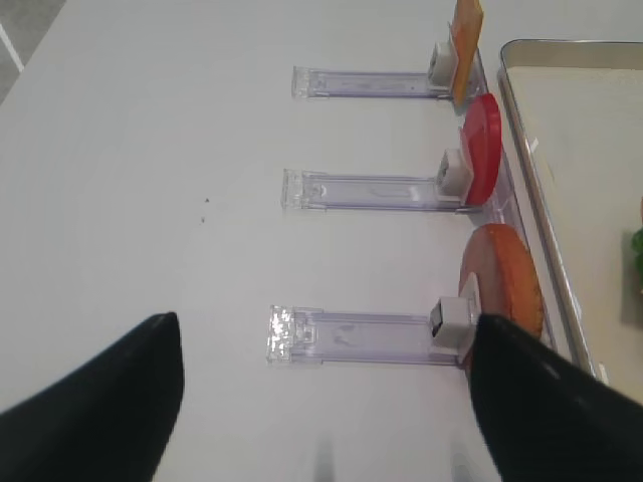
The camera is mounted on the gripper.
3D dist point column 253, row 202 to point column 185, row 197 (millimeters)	57
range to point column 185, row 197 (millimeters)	406
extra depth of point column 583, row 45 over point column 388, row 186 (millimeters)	81
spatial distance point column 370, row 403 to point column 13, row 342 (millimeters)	241
